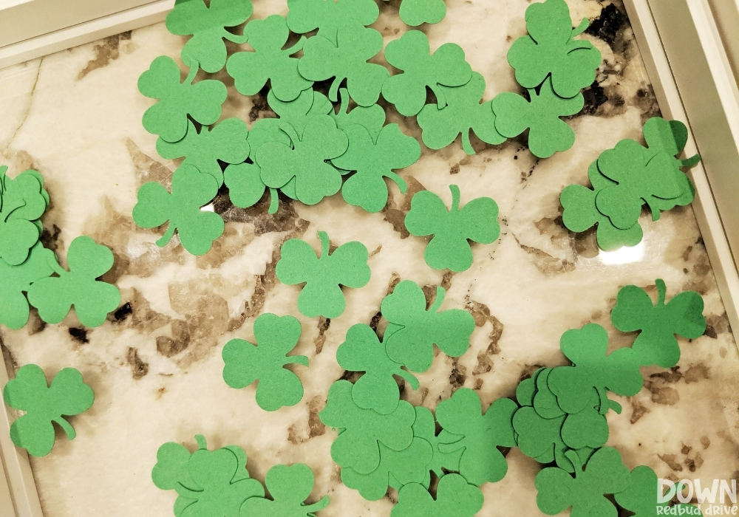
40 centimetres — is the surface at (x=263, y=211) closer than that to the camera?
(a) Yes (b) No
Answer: (a)
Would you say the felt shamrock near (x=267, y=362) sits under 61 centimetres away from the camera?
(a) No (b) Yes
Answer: (b)
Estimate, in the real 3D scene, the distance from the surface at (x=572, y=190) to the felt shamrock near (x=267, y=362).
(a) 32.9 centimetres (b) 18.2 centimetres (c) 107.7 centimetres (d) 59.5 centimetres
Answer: (b)
